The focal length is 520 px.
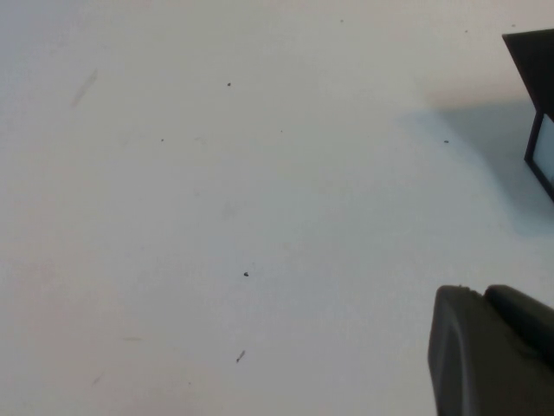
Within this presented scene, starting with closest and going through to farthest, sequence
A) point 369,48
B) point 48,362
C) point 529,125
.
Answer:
point 48,362
point 529,125
point 369,48

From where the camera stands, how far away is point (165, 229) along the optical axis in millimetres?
373

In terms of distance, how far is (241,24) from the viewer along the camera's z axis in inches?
24.24

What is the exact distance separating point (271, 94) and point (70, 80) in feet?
0.770

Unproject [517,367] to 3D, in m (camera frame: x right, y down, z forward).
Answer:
(0.035, 0.022, 0.076)

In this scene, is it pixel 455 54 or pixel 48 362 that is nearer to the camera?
pixel 48 362

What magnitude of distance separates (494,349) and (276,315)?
22.9cm

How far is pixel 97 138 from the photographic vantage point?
1.565ft

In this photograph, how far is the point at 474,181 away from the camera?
36.2 centimetres

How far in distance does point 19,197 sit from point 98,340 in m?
0.178

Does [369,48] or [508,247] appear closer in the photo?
[508,247]

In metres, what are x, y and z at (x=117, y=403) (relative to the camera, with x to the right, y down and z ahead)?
(-0.083, 0.100, 0.279)

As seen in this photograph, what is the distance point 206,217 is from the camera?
37.6 centimetres

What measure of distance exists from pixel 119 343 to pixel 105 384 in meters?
0.025

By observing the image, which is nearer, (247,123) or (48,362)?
(48,362)

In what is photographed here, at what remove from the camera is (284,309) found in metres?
0.307

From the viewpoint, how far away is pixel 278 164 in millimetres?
410

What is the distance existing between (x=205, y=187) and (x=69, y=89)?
249mm

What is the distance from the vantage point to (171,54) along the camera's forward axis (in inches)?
22.99

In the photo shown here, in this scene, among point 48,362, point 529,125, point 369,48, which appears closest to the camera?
point 48,362

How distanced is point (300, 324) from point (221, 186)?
0.144m

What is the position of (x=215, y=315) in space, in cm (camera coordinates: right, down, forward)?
(-3.5, 6.0, 31.1)

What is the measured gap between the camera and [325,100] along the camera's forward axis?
468 mm
